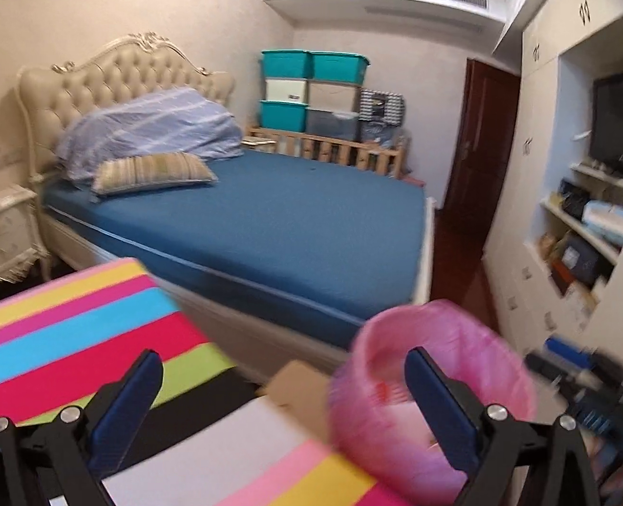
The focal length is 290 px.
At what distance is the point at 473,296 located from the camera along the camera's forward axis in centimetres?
189.8

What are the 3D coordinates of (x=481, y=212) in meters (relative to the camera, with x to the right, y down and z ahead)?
(2.076, -0.508, 3.130)

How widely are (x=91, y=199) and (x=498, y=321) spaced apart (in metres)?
2.308

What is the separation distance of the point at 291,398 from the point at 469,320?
304mm

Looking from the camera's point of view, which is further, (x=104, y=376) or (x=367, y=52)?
(x=367, y=52)

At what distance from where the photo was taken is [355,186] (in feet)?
5.017

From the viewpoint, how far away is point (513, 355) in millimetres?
291

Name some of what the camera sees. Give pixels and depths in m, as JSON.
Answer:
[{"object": "bin", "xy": [380, 442], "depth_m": 0.196}]

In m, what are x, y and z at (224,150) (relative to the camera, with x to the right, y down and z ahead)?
(-0.567, -0.691, 1.818)

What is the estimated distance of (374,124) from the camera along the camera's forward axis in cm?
271.3

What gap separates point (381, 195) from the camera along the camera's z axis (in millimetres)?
1463

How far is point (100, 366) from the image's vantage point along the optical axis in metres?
0.218

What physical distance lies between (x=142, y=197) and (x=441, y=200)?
342.3 cm

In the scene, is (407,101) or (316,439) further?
(407,101)

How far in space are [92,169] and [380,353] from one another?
4.836 ft

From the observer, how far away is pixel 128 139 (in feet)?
4.107

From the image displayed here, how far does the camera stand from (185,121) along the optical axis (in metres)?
1.526

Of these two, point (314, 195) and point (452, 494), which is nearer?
point (452, 494)
